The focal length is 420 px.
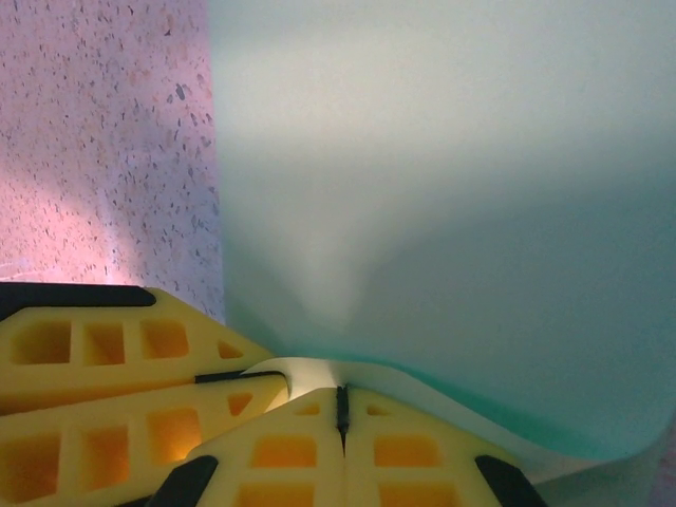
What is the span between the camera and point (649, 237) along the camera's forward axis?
53 mm

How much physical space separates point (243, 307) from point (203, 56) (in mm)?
66

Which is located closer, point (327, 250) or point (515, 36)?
point (515, 36)

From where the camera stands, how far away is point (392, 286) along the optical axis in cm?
8.1

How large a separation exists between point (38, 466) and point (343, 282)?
2.54 inches

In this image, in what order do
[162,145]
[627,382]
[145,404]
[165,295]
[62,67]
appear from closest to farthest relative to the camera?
1. [627,382]
2. [145,404]
3. [165,295]
4. [162,145]
5. [62,67]

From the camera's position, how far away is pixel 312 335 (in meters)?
0.099

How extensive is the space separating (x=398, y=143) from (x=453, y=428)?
5.1 centimetres

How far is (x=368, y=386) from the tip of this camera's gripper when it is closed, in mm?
9

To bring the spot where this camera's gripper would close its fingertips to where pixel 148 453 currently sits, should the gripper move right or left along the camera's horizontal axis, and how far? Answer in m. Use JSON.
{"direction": "left", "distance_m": 0.036}

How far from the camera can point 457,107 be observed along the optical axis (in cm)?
6.6

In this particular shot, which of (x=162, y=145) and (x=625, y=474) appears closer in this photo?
(x=625, y=474)

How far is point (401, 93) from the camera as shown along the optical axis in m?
0.072

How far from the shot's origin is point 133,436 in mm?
75

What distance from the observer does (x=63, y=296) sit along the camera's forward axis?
9.0cm

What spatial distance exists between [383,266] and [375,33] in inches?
1.67

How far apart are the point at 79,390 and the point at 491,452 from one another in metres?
0.075

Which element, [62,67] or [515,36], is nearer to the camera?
[515,36]

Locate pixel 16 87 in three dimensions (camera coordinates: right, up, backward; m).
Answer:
(-0.161, 0.085, -0.203)

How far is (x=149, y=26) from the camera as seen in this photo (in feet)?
0.385

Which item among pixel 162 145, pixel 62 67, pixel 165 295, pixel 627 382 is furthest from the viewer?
pixel 62 67

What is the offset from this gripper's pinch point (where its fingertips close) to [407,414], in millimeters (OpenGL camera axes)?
(11, 6, 17)

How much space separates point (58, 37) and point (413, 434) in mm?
190

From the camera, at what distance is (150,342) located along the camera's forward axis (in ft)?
0.316

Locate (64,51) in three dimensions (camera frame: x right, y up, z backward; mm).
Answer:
(-106, 80, -158)

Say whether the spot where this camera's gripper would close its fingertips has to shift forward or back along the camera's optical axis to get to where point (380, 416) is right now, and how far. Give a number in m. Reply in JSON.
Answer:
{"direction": "back", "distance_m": 0.017}

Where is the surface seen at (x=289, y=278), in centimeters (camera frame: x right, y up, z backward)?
(-1.2, -0.5, -10.0)
